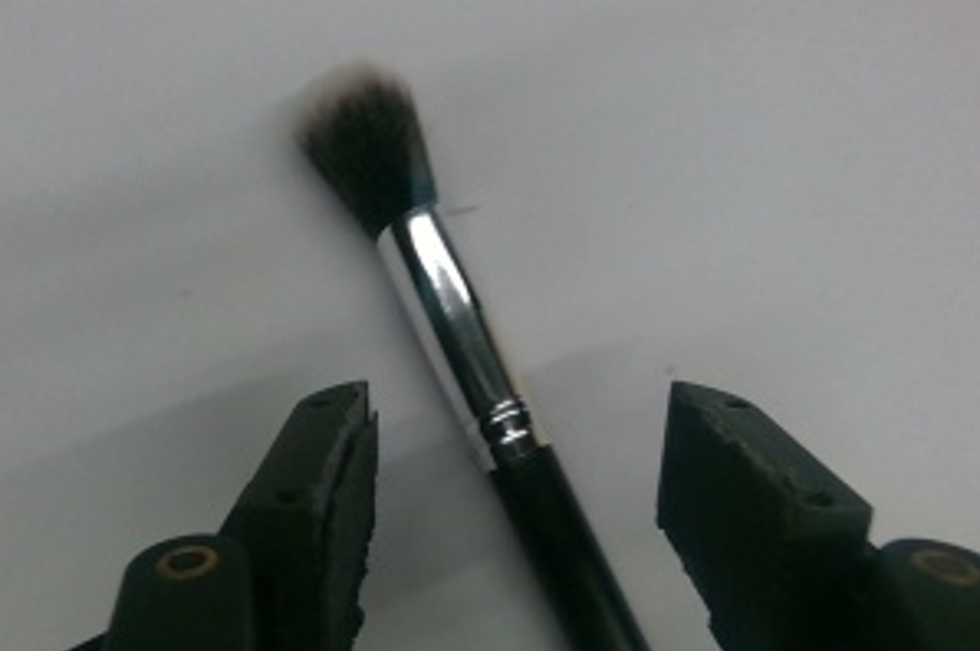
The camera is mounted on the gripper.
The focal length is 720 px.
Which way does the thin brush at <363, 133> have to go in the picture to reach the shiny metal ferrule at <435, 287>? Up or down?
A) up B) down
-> B)
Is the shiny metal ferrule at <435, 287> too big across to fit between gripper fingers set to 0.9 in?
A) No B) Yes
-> A)
